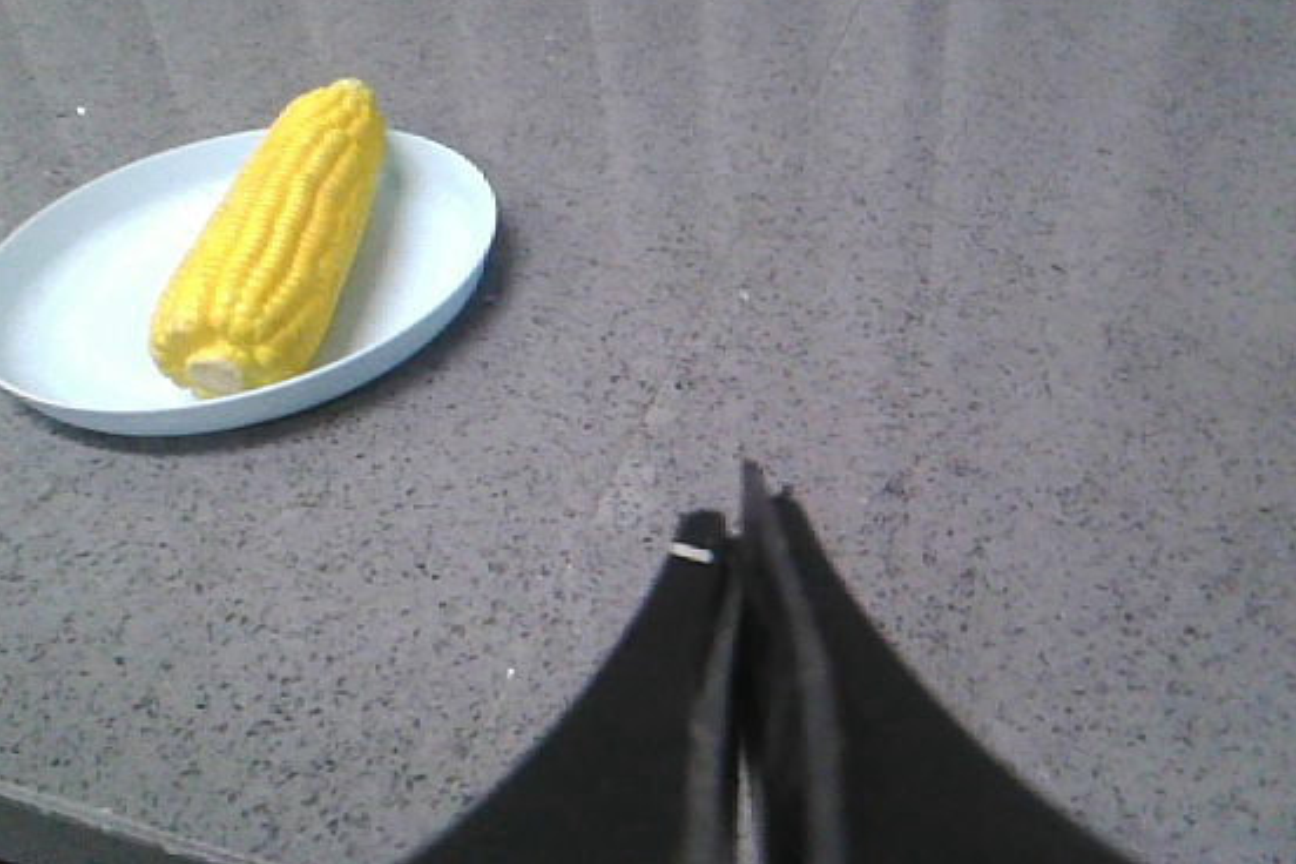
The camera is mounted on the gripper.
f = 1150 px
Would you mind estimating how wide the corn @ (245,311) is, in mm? 54
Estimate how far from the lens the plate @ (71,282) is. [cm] 44.2
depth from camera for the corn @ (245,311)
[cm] 36.3
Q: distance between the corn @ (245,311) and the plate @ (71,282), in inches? 5.0
